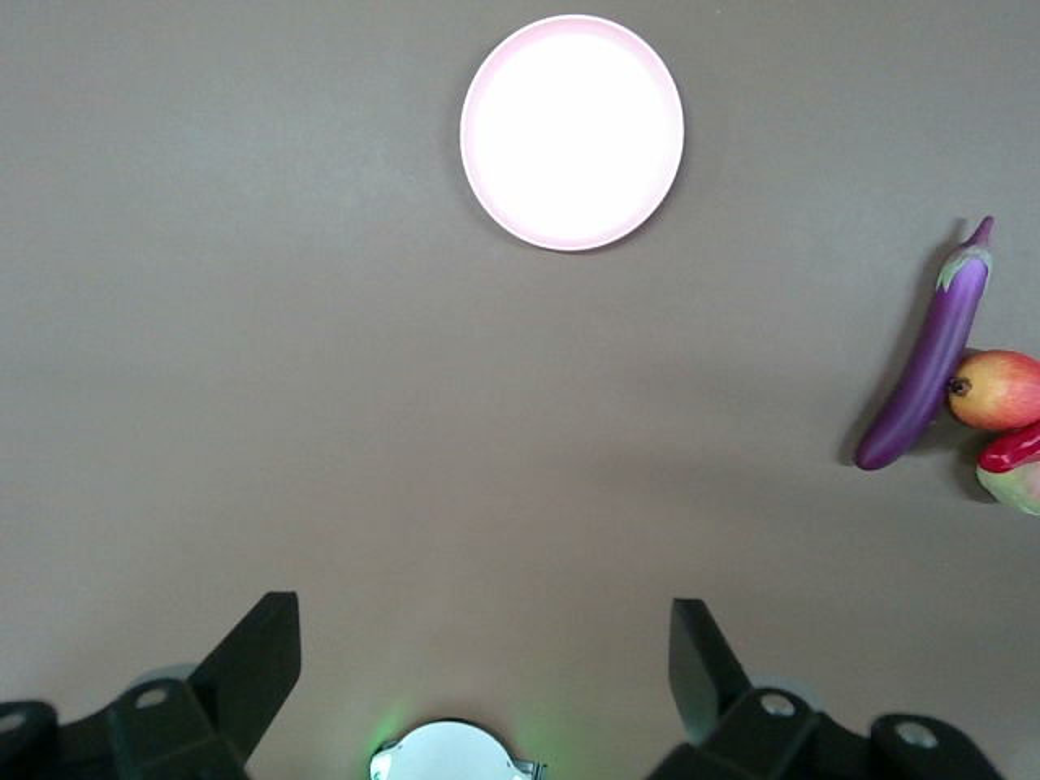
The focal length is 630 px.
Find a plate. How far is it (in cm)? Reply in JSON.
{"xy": [572, 109], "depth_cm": 56.6}
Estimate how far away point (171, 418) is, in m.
0.658
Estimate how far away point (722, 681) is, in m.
0.115
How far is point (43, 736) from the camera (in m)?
0.096
